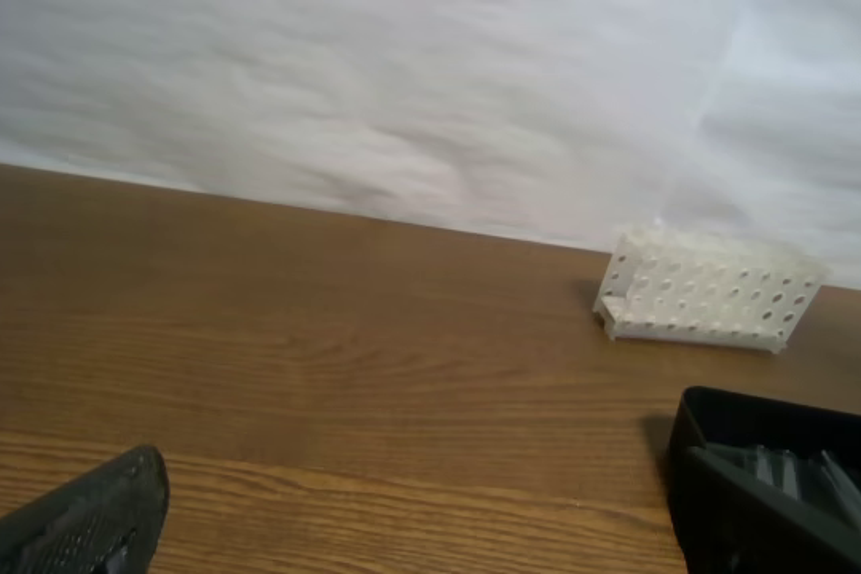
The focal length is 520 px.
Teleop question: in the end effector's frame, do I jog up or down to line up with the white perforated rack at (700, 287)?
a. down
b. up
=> a. down
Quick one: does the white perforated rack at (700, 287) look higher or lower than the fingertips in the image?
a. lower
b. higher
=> b. higher
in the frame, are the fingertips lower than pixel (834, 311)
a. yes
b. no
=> a. yes
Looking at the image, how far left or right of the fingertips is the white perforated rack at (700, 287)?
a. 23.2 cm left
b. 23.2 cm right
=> b. 23.2 cm right
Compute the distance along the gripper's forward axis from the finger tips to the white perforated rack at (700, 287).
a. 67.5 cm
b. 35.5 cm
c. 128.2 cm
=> b. 35.5 cm
